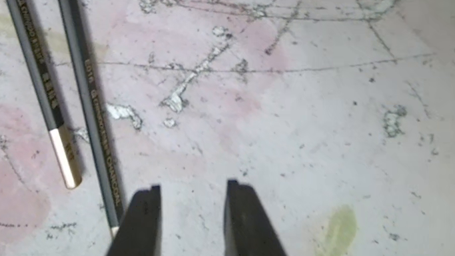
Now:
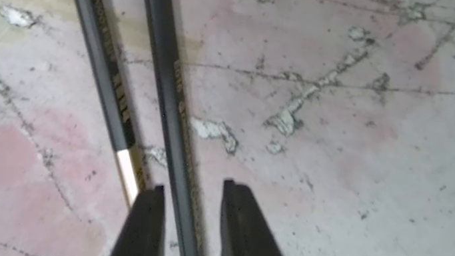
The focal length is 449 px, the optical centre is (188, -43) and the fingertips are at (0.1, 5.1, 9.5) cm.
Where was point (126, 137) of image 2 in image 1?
[56, 119]
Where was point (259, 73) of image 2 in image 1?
[152, 66]
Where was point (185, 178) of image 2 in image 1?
[101, 148]
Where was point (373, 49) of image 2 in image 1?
[232, 41]
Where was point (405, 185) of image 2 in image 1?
[272, 145]
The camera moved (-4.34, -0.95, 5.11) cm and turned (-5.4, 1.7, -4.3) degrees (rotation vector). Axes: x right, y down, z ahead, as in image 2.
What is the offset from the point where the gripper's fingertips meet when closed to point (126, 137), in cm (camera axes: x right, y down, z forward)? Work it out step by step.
Match in image 1: (56, 119)
Lens distortion: small
Without the rotation = (56, 119) rotated by (5.4, -1.7, 4.3) degrees = (35, 63)
Disparity in x = 35 − 126 = -91 px
Pixels from centre = 35 − 188 = -153 px
Depth = (focal length × move right − pixels from centre × move ahead) / disparity = (449 × (-4.34) − (-153) × 5.11) / (-91) = (-1948.66 − (-781.83)) / (-91) = -1166.83 / (-91) = 12.8 cm
Right of the camera ≈ -1.8 cm
Down from the camera ≈ 4.8 cm
Offset = (right, down, depth) − fingertips = (-1.8, 4.8, 12.8) − (0.1, 5.1, 9.5) = (-1.9, -0.3, 3.3) cm
If I closed now, would that point be between the fingertips? no
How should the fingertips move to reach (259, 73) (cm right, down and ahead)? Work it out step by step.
Match in image 1: (152, 66)
Lens distortion: small
Without the rotation = (152, 66) rotated by (5.4, -1.7, 4.3) degrees = (133, 19)
Disparity in x = 133 − 259 = -126 px
Pixels from centre = 133 − 188 = -55 px
Depth = (focal length × move right − pixels from centre × move ahead) / disparity = (449 × (-4.34) − (-55) × 5.11) / (-126) = (-1948.66 − (-281.05)) / (-126) = -1667.61 / (-126) = 13.2 cm
Right of the camera ≈ 2.1 cm
Down from the camera ≈ 3.2 cm
Offset = (right, down, depth) − fingertips = (2.1, 3.2, 13.2) − (0.1, 5.1, 9.5) = (2.0, -1.9, 3.7) cm
If I closed now, would that point be between the fingertips? no
